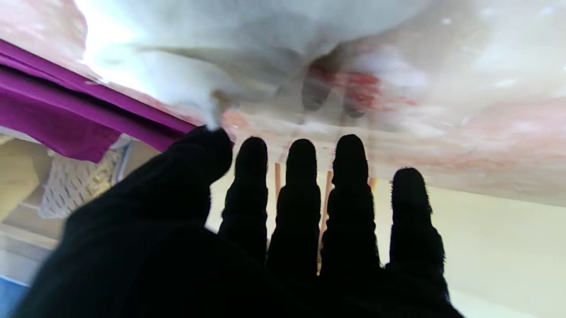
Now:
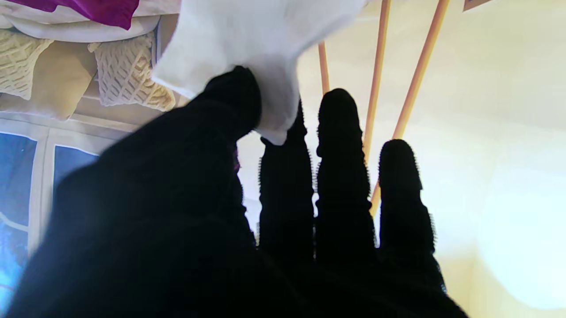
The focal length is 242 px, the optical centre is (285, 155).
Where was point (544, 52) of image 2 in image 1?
[443, 235]
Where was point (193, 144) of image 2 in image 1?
on the gripper
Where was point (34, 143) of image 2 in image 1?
out of view
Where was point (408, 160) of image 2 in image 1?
moved
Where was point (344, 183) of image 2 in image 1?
moved
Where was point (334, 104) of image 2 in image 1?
moved
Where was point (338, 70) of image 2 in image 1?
hidden
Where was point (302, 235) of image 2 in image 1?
moved
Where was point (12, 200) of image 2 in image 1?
out of view
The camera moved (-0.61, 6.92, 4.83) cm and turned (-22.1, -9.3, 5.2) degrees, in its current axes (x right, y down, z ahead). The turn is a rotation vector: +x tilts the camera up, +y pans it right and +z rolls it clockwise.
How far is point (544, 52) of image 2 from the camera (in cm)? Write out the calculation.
Same point in image 1: (443, 235)
Lens distortion: too large to triangulate
Depth ≈ 23.9 cm
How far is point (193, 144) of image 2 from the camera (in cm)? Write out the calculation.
Same point in image 1: it moves with the camera, so can't triangulate
Depth ≈ 7.1 cm
